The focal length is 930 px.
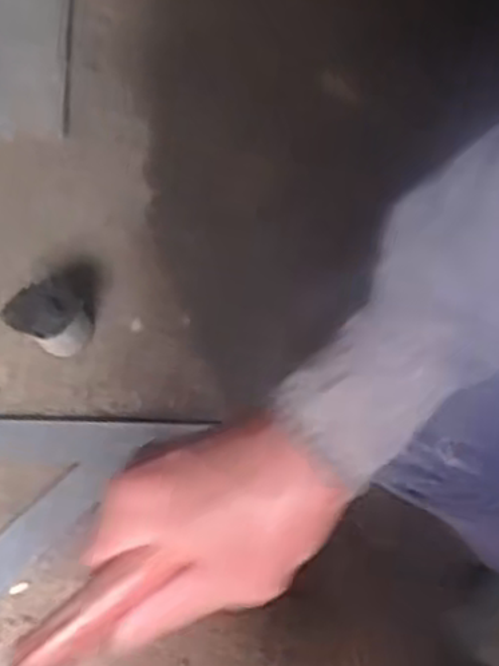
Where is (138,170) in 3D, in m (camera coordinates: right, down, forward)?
(-0.117, -0.174, 1.012)

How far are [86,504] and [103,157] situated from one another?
1.220ft

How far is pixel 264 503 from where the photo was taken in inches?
14.66

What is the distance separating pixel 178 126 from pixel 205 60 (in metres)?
0.08

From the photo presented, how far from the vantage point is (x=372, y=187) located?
0.97 meters

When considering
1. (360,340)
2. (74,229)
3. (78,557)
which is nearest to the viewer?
(360,340)

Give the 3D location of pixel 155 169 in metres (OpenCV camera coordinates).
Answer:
(-0.099, -0.175, 1.012)

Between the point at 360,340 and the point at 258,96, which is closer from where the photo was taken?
the point at 360,340

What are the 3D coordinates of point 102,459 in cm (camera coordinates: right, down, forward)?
(-14.0, 12.2, 90.4)

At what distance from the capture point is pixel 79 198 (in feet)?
3.32

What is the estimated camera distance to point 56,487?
2.959 feet

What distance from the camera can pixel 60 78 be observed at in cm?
103.3

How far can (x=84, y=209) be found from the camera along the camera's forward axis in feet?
3.31

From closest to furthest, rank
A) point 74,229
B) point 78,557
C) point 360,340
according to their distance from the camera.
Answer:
point 360,340, point 78,557, point 74,229

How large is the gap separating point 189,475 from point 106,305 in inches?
24.68

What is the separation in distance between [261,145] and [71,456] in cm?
38.2

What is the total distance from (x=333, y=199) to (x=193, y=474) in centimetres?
65.2

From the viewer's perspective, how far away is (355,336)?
14.66 inches

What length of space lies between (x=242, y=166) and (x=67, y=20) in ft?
0.85

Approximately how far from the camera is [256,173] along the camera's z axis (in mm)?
1000

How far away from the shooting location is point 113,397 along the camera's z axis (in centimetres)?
94.8

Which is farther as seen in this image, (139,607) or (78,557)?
(78,557)
